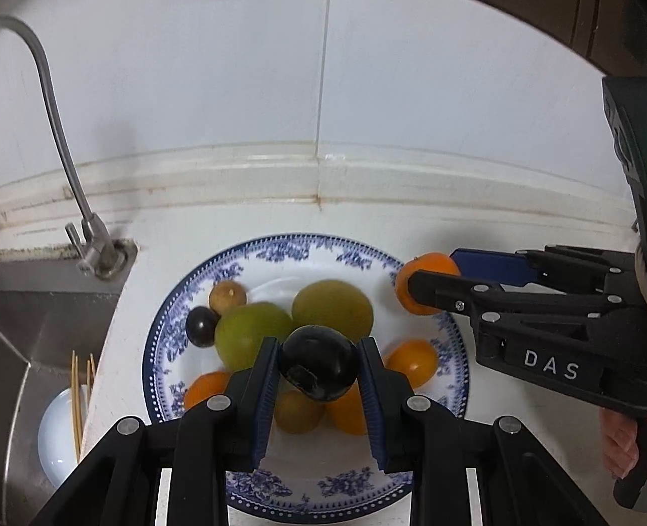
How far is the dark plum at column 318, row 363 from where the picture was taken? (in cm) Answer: 10.5cm
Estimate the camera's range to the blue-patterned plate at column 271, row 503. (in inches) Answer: 4.8in
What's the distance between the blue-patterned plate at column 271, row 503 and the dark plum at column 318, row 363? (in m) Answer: 0.092m
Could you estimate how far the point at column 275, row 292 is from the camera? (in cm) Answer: 23.3cm
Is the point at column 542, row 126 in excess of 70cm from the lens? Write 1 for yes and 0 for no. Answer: 0
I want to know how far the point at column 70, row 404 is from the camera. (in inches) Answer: 9.8in
